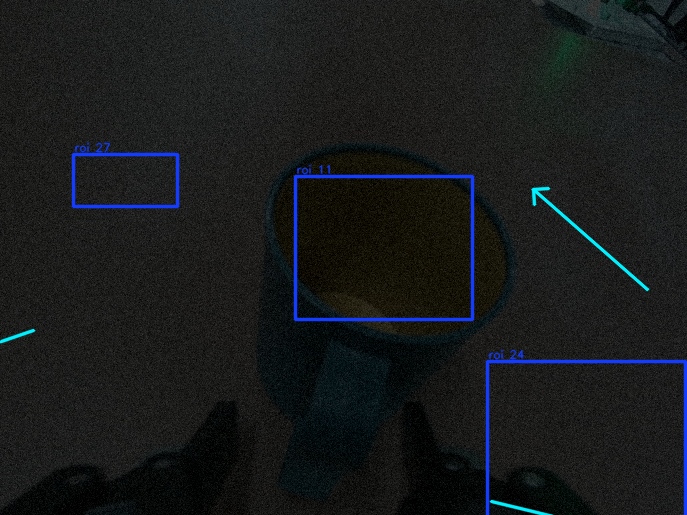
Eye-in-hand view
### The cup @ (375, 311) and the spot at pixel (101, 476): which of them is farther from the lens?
The cup @ (375, 311)

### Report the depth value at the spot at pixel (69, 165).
Around 23.7 centimetres

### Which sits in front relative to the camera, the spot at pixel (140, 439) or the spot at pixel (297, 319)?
The spot at pixel (297, 319)

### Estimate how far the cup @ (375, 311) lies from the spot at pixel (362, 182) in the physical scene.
Around 7.6 centimetres

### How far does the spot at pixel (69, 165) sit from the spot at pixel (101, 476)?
Around 19.6 centimetres

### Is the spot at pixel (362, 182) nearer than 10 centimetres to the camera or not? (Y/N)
N

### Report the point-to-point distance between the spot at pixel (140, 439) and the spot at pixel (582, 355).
Around 22.8 centimetres

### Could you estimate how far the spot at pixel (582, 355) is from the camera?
Around 23.5 centimetres

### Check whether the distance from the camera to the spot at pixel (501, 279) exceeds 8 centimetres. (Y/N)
Y

